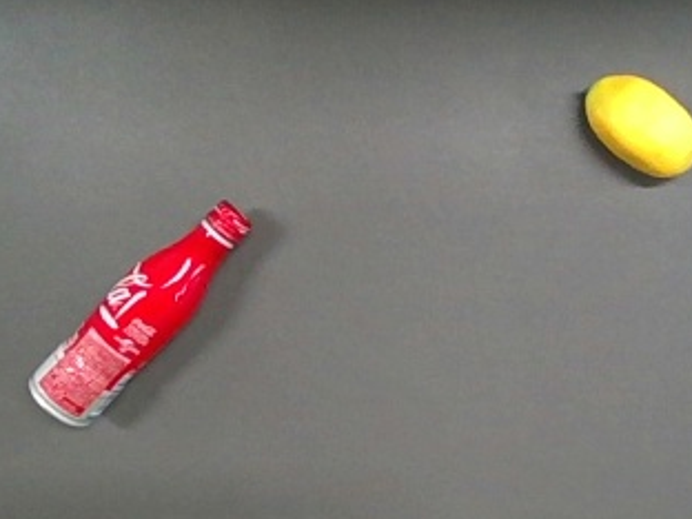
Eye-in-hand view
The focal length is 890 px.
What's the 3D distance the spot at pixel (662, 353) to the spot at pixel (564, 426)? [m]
0.083 m
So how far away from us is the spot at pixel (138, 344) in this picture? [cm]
56.8 cm
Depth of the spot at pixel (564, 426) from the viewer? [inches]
23.3 in
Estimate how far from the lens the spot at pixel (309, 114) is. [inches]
23.3 in
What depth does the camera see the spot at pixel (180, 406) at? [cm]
61.0 cm
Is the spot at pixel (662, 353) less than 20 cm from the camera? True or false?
false
